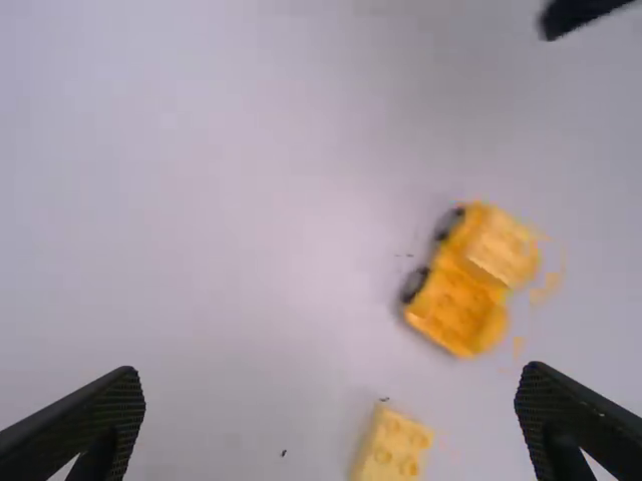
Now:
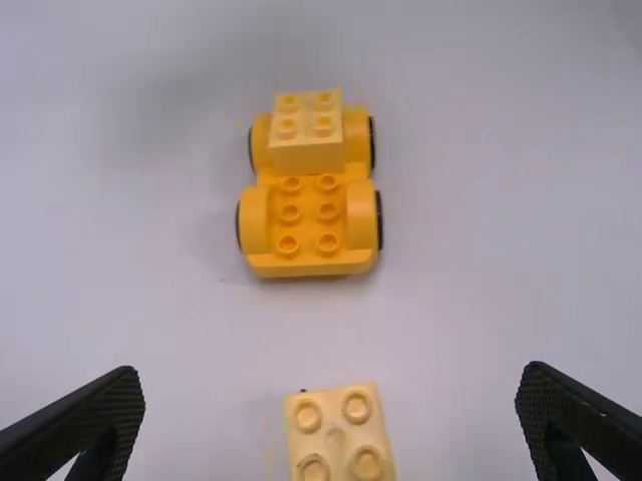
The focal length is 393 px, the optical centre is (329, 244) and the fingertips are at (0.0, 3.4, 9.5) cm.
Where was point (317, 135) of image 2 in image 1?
[497, 271]
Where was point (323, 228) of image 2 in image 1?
[457, 323]
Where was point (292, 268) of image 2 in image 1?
[426, 334]
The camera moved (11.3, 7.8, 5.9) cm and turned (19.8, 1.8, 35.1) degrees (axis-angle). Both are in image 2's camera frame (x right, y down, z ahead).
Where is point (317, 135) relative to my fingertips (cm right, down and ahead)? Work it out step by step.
In image 1: (497, 271)
Lens distortion: small
Corrected for the turn = (497, 271) rotated by (-19.8, -1.8, -35.1) degrees = (515, 301)
Shift in x = 515 - 317 = 198 px
Pixels from centre = 515 - 329 = 186 px
Depth = (focal length * move right - pixels from centre * move ahead) / shift = (393 * 11.3 - 186 * 5.9) / 198 = (4440.9 - 1097.4) / 198 = 3343.5 / 198 = 16.9 cm
Right of the camera = (x - centre x) * depth / focal length = (317 - 329) * 16.9 / 393 = -0.5 cm
Down from the camera = (y - centre y) * depth / focal length = (135 - 244) * 16.9 / 393 = -4.7 cm
From the fingertips = (right, down, depth) - fingertips = (-0.5, -4.7, 16.9) - (0.0, 3.4, 9.5) = (-0.5, -8.1, 7.4) cm
Would the fingertips close on that exact spot? no
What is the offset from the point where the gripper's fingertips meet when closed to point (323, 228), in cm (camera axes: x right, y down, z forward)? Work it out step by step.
In image 1: (457, 323)
Lens distortion: small
Corrected for the turn = (457, 323) rotated by (-19.8, -1.8, -35.1) degrees = (522, 371)
Shift in x = 522 - 323 = 199 px
Pixels from centre = 522 - 329 = 193 px
Depth = (focal length * move right - pixels from centre * move ahead) / shift = (393 * 11.3 - 193 * 5.9) / 199 = (4440.9 - 1138.7) / 199 = 3302.2 / 199 = 16.6 cm
Right of the camera = (x - centre x) * depth / focal length = (323 - 329) * 16.6 / 393 = -0.3 cm
Down from the camera = (y - centre y) * depth / focal length = (228 - 244) * 16.6 / 393 = -0.7 cm
From the fingertips = (right, down, depth) - fingertips = (-0.3, -0.7, 16.6) - (0.0, 3.4, 9.5) = (-0.3, -4.1, 7.1) cm
Would the fingertips close on that exact spot? no
